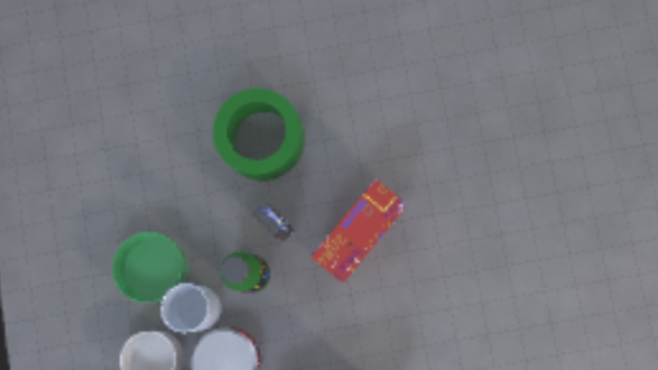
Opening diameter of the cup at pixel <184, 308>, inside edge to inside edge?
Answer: 2.2 inches
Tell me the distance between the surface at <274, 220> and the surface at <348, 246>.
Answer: 3.8 inches
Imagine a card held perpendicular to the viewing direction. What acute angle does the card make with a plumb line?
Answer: 79°
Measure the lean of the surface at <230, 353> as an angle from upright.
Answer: 90°
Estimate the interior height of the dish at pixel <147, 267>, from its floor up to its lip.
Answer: 1.3 inches
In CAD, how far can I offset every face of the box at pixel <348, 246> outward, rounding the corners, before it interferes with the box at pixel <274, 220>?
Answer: 1.9 inches
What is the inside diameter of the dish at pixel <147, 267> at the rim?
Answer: 3.4 inches
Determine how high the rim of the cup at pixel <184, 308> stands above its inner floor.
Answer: 2.5 inches
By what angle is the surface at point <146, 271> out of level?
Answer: 0°
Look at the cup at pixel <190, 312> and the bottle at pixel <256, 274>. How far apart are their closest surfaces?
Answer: 1.1 inches
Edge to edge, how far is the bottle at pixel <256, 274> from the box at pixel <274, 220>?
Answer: 1.3 inches
